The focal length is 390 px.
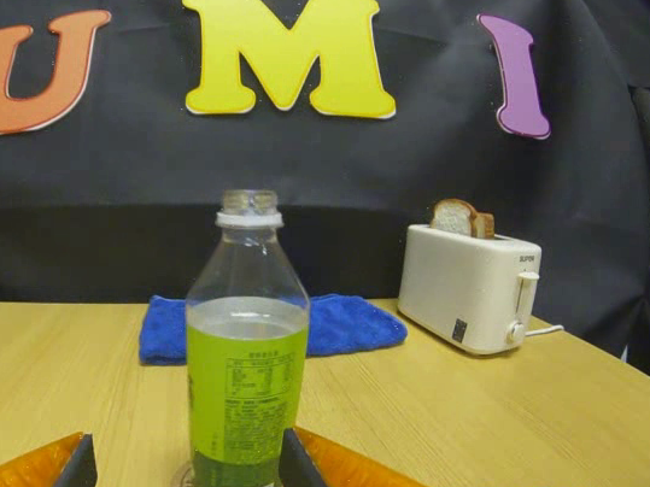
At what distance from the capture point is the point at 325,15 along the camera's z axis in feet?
1.791

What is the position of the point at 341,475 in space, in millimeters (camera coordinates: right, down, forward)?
(13, 85, 108)

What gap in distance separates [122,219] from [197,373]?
41.9cm

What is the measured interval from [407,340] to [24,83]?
2.336 ft

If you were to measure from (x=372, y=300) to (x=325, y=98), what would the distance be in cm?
35.6

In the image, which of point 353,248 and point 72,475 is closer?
point 72,475

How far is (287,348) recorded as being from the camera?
15.1 centimetres

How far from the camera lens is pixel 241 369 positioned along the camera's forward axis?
0.143 metres

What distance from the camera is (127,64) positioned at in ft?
1.570

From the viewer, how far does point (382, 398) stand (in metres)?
0.317

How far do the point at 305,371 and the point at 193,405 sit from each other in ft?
0.725

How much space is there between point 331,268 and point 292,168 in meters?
0.175

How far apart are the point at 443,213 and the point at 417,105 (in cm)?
21.0

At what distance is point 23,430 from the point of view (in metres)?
0.181

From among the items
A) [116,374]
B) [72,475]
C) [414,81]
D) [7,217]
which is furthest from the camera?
[414,81]

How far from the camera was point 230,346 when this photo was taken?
14.2 cm

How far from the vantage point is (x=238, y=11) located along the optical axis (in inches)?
20.13

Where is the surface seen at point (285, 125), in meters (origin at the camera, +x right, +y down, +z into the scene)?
(-0.047, -0.193, 0.538)

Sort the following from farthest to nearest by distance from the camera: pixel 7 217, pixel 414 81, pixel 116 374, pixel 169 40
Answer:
1. pixel 414 81
2. pixel 169 40
3. pixel 7 217
4. pixel 116 374

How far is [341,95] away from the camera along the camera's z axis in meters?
0.556

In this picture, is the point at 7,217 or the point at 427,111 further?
the point at 427,111

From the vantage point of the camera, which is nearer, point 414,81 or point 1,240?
point 1,240

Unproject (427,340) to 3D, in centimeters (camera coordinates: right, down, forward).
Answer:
(13.7, 13.1, 46.8)
